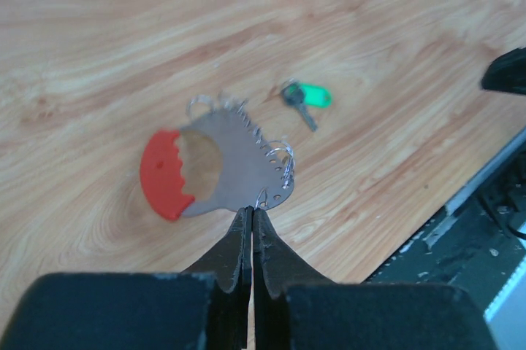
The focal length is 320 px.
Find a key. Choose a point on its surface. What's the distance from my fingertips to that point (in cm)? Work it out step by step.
Where the fingertips would meet: at (251, 215), depth ~ 14.9 cm
Key: at (293, 95), depth ~ 31.2 cm
Forward = object depth - fingertip depth = 31.2 - 14.9 = 16.3 cm
Right of the fingertips ~ 3.9 cm
Down from the fingertips ~ -9.9 cm
Total distance = sqrt(forward**2 + right**2 + down**2) = sqrt(16.3**2 + 3.9**2 + (-9.9)**2) = 19.5 cm
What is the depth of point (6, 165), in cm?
22.4
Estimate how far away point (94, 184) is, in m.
0.24
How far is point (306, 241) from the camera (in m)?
0.29
